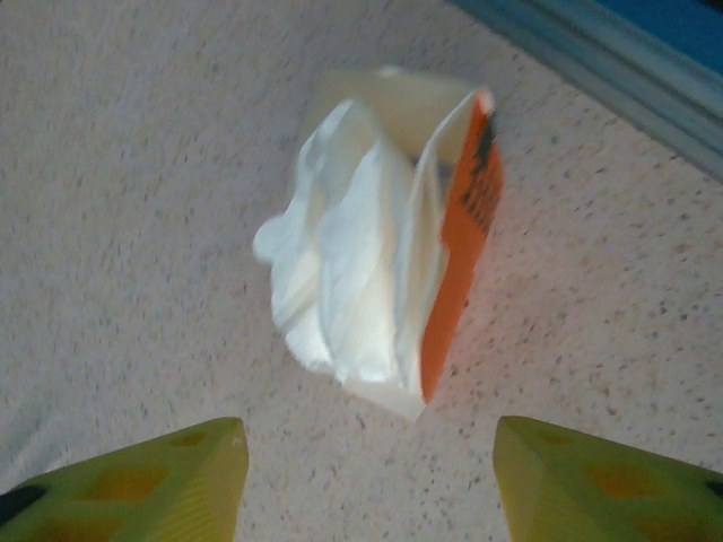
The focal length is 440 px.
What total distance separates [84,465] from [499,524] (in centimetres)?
20.5

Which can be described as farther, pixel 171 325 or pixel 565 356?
pixel 171 325

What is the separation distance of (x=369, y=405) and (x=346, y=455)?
31 mm

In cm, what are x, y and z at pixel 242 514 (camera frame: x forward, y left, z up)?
(26.3, 7.2, -14.3)

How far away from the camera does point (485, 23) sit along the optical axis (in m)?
0.235

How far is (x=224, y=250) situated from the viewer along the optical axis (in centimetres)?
27.9

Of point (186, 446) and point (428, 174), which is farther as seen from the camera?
point (428, 174)

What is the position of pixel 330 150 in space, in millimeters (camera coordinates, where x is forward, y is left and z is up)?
(131, 10, 37)

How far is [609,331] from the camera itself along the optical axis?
20.5 centimetres

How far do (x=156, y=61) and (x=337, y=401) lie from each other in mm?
263

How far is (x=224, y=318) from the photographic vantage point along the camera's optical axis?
0.904ft

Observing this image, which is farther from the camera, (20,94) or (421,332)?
(20,94)

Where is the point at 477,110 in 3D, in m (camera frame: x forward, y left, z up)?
(0.127, -0.033, 0.048)

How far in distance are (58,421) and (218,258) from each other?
7.05 inches

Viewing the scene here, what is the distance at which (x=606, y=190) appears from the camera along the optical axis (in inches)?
8.23

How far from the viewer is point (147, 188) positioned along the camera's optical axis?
302mm

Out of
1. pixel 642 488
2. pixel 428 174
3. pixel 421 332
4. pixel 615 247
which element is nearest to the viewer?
pixel 642 488

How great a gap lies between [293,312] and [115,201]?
0.724ft

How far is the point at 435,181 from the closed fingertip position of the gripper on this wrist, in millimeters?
75

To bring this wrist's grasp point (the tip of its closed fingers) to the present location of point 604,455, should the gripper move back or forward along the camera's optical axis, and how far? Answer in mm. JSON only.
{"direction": "back", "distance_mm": 22}

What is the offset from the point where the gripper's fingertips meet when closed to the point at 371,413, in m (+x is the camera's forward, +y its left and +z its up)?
(0.148, -0.003, -0.041)

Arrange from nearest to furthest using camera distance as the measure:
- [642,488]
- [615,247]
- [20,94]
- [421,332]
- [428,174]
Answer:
[642,488], [428,174], [421,332], [615,247], [20,94]

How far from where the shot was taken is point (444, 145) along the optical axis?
0.418 ft

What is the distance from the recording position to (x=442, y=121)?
0.129m

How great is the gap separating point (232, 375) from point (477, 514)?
158 mm

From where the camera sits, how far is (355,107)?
0.423 ft

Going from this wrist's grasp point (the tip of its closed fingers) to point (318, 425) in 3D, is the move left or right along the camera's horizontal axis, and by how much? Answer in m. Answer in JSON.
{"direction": "left", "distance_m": 0.027}
